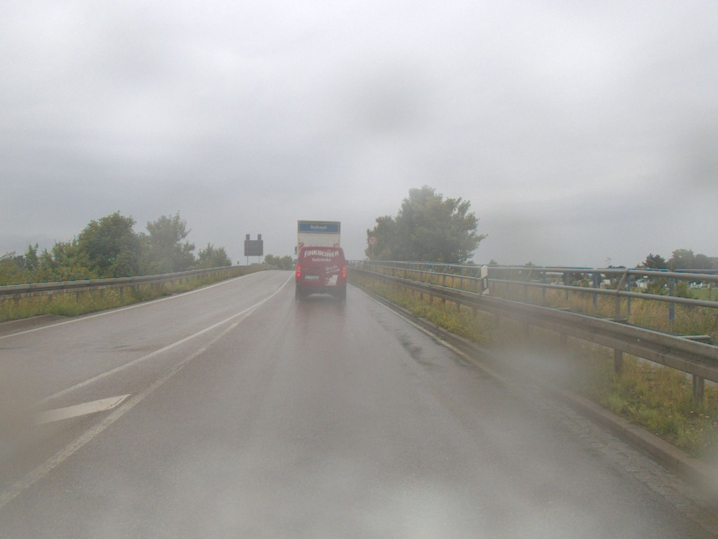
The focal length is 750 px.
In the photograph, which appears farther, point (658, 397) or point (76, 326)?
point (76, 326)

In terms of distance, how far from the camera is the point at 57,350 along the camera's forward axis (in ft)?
41.0

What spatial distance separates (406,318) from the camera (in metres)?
20.0

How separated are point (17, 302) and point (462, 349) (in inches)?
429

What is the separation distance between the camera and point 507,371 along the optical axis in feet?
35.2

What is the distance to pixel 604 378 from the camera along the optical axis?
8412mm

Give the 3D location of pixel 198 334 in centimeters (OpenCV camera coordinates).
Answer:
(-322, 124, 1496)

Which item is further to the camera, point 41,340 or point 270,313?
point 270,313

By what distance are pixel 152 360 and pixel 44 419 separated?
4.28 m

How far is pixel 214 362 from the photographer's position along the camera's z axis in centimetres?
1112

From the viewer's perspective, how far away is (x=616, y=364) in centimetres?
993

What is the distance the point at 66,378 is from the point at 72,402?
1.88 m

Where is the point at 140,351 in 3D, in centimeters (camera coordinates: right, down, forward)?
(-361, 130, 1236)

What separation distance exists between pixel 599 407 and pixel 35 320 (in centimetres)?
1377

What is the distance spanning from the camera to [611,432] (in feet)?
23.1

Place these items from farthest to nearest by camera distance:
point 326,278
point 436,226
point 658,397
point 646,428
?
1. point 436,226
2. point 326,278
3. point 658,397
4. point 646,428

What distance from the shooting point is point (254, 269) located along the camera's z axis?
75511 millimetres

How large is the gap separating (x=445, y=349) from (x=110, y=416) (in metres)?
8.90

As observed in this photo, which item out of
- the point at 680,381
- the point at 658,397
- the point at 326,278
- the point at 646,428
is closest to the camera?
the point at 646,428

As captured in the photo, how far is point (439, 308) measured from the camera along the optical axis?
21115 mm

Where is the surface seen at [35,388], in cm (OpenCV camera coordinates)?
(-389, 136, 896)

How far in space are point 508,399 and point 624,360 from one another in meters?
1.87

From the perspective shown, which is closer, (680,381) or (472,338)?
(680,381)
